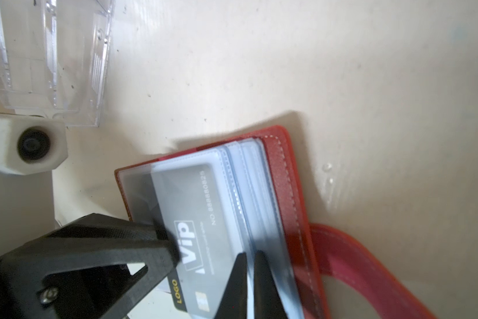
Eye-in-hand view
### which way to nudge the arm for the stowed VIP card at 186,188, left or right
Horizontally, the stowed VIP card at 186,188 is offset from the gripper to the left.

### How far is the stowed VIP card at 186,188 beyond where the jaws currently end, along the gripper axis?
The forward distance from the fingertips along the tool axis to the stowed VIP card at 186,188 is 26 millimetres.

